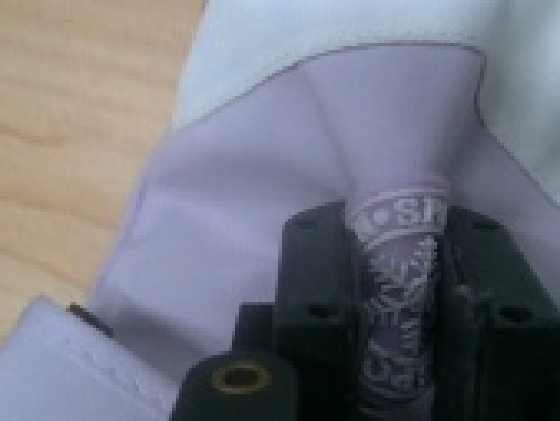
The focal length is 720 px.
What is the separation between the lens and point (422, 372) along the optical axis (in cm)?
8.9

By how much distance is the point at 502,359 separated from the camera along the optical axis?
0.07m

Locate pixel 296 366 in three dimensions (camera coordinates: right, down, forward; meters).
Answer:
(0.002, 0.016, 0.073)

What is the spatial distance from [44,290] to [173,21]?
0.230 ft

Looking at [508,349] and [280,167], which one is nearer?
[508,349]

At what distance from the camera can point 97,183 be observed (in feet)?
0.52

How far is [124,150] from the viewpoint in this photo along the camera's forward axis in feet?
0.53

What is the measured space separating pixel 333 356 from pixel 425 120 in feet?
0.11

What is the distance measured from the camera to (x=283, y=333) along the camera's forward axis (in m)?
0.07

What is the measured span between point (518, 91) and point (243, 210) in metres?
0.04

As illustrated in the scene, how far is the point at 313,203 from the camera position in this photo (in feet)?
0.33

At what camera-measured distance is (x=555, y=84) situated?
96 mm

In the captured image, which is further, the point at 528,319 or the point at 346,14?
the point at 346,14

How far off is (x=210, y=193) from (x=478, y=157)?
4.1 centimetres

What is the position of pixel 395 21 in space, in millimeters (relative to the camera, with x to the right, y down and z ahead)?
(15, -24, 91)

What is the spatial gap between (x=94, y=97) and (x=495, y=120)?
10.5 centimetres

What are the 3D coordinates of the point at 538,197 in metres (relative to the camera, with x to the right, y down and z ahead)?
(0.036, -0.002, 0.098)

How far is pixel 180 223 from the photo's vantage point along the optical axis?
11.4cm

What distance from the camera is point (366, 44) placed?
0.304ft
